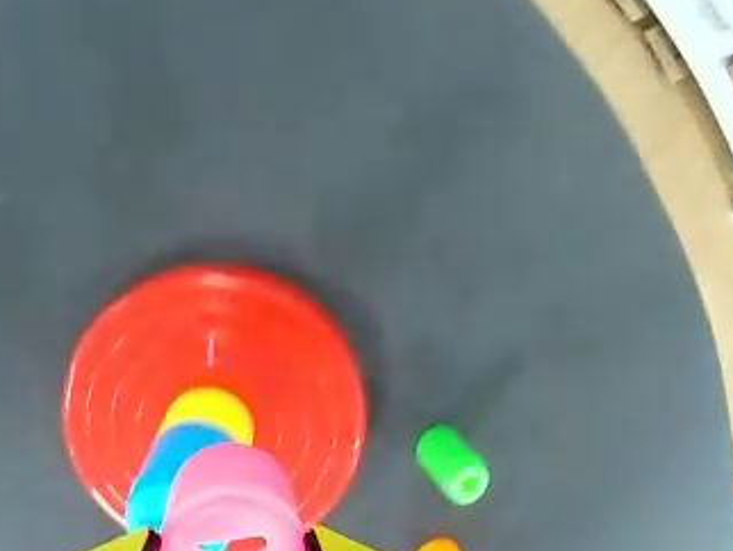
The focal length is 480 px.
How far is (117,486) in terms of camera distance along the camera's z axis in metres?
0.220

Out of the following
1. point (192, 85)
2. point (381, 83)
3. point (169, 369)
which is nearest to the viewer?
point (169, 369)

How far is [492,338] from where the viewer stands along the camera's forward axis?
0.286 m

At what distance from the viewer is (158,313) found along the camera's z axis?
0.741ft

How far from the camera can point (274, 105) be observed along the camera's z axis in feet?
0.841

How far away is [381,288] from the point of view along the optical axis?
10.68 inches

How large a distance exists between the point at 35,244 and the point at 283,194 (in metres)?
0.147

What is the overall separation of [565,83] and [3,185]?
0.363 m

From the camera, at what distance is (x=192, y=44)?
9.66 inches

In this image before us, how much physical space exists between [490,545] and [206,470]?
26.9 cm

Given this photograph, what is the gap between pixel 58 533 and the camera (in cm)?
23.3

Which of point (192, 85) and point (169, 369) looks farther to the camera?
point (192, 85)

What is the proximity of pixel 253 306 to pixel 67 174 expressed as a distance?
135 millimetres

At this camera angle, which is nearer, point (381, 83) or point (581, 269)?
point (381, 83)

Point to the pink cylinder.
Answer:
(228,538)

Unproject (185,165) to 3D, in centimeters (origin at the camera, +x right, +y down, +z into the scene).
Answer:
(-9.5, -6.3, 24.7)

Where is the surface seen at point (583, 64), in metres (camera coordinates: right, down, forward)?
(0.161, -0.153, 0.296)

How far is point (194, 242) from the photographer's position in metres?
0.249
